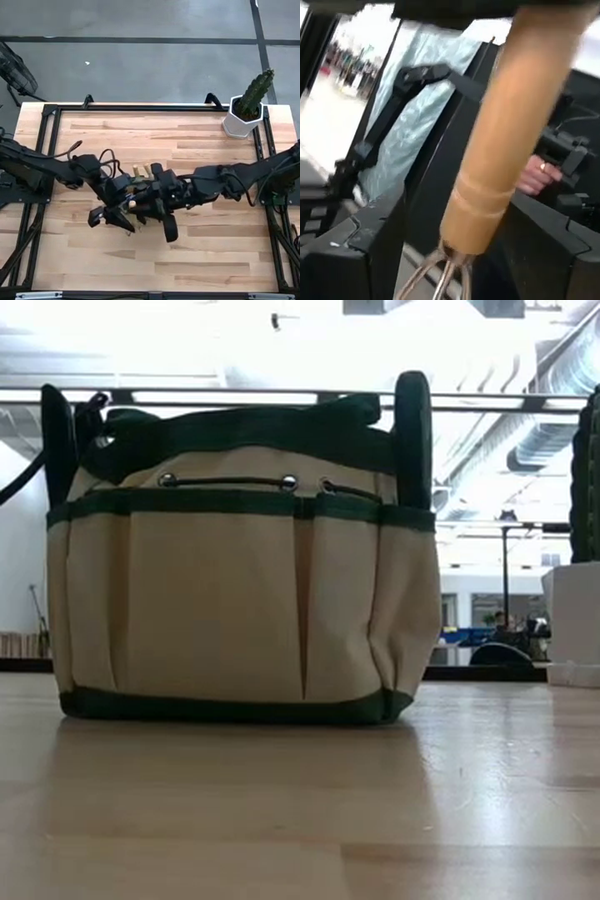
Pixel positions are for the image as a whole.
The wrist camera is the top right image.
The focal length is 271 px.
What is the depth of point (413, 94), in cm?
73.3
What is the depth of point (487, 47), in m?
2.015
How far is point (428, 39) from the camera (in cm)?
224.2
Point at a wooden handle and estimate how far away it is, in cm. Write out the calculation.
Location: (501, 142)
Opposite edges: (481, 105), (540, 133)
Apparent size = sqrt((540 - 481)^2 + (133 - 105)^2) = 65 px
True size: about 1.7 cm
Distance = focal length * true size / apparent size = 271 * 1.7 / 65 = 7.1 cm
